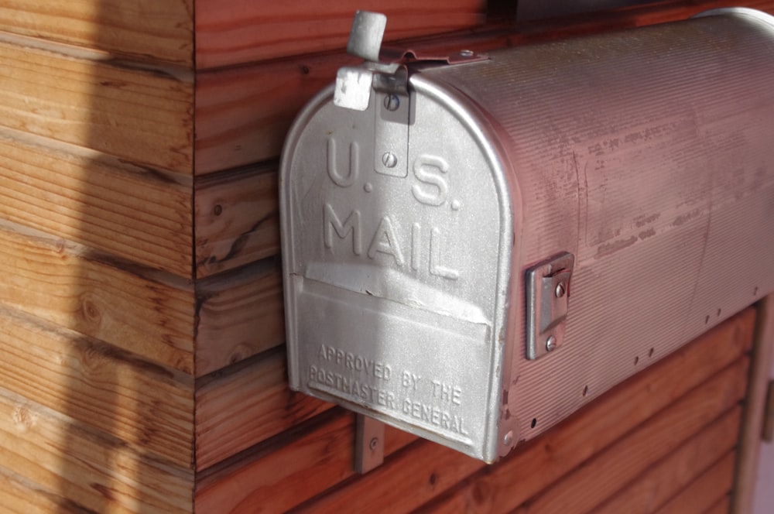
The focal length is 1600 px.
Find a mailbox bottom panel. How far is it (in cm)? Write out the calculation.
Position in the image: (394, 371)
Endpoints: (298, 318), (498, 412)
Size in pixels = sqrt((498 - 298)**2 + (412 - 318)**2) = 221 px
Physical size ~ 13.9 cm
Depth = focal length * physical size / size in pixels = 1600 * 13.9 / 221 = 100.6 cm
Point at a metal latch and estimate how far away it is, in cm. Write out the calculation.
Position in the image: (547, 303)
Endpoints: (537, 358), (556, 255)
Size in pixels = sqrt((556 - 537)**2 + (358 - 255)**2) = 105 px
Physical size ~ 6.3 cm
Depth = focal length * physical size / size in pixels = 1600 * 6.3 / 105 = 96.0 cm
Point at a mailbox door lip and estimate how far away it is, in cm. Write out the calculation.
Position in the image: (505, 260)
Endpoints: (409, 77), (493, 461)
Size in pixels = sqrt((493 - 409)**2 + (461 - 77)**2) = 393 px
Physical size ~ 23.2 cm
Depth = focal length * physical size / size in pixels = 1600 * 23.2 / 393 = 94.5 cm
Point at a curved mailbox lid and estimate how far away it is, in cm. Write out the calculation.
Position in the image: (398, 268)
Endpoints: (373, 95), (426, 436)
Size in pixels = sqrt((426 - 373)**2 + (436 - 95)**2) = 345 px
Physical size ~ 21.3 cm
Depth = focal length * physical size / size in pixels = 1600 * 21.3 / 345 = 98.8 cm
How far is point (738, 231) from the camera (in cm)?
116.9
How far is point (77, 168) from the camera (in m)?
1.043
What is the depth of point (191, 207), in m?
0.985
